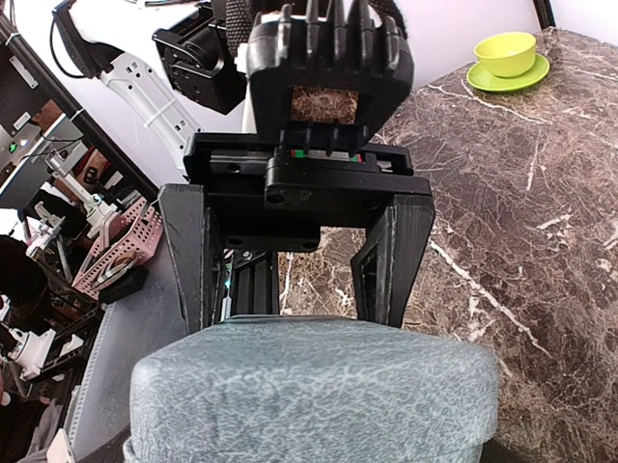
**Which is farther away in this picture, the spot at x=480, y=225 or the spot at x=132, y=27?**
The spot at x=480, y=225.

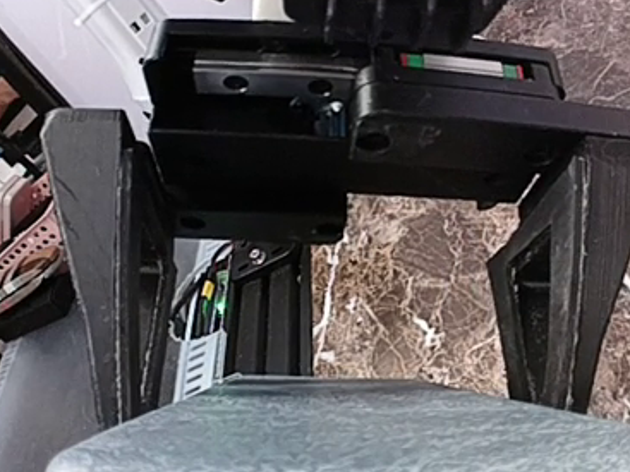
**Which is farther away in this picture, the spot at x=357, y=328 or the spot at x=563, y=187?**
The spot at x=357, y=328.

